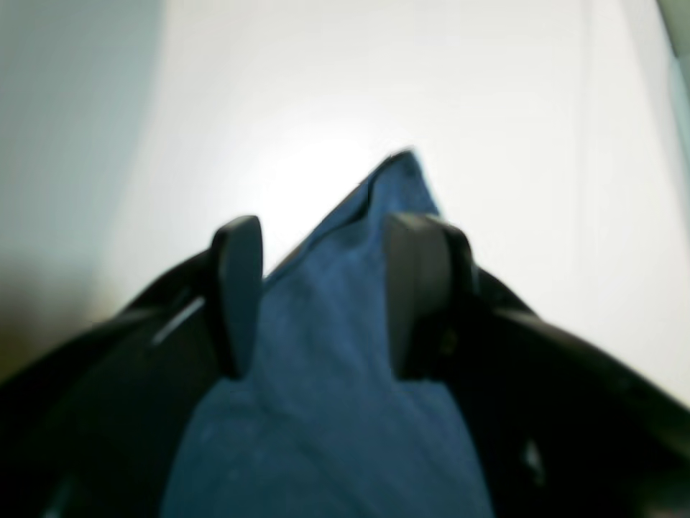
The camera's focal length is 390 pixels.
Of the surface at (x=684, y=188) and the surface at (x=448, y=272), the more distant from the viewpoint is the surface at (x=684, y=188).
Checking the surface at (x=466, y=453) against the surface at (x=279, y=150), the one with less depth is the surface at (x=279, y=150).
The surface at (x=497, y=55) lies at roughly thirty-six centimetres from the camera.
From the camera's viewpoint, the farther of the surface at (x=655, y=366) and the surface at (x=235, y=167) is the surface at (x=655, y=366).
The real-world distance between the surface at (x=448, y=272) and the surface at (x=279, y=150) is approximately seventeen centimetres.
